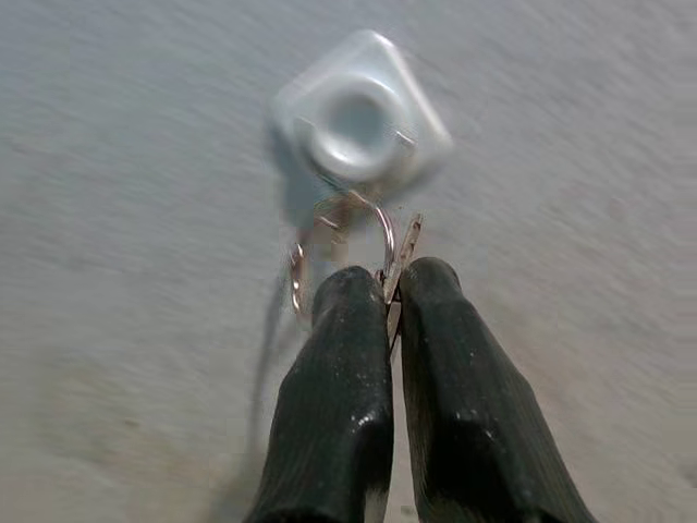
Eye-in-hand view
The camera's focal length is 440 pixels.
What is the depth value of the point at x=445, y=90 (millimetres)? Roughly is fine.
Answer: 129
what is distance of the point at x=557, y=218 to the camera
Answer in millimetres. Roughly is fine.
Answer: 132
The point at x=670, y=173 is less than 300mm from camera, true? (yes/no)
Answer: yes
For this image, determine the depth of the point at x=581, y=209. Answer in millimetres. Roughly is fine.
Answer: 130
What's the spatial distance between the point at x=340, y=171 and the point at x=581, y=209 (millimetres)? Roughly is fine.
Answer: 73
